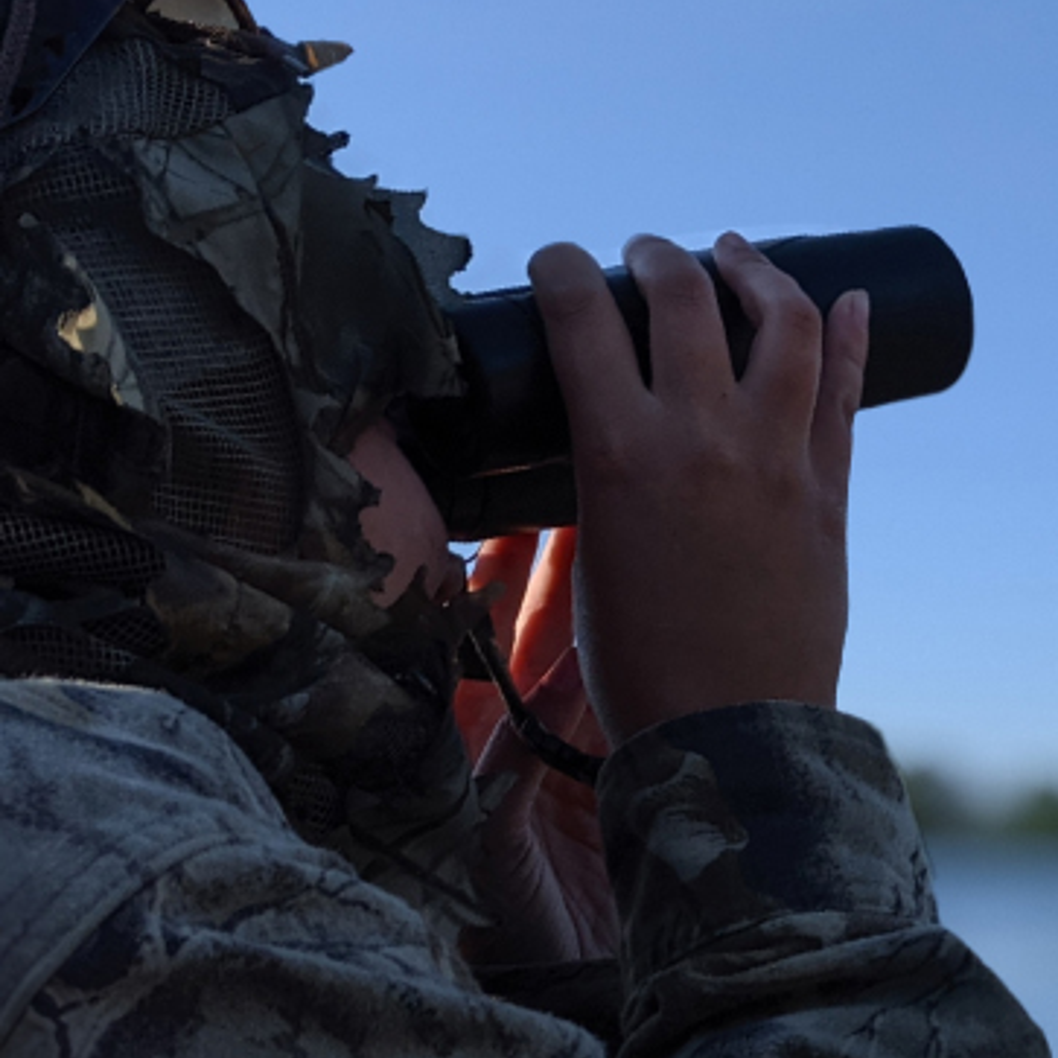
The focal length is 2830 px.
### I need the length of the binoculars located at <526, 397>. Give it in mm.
165

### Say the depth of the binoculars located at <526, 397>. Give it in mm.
781

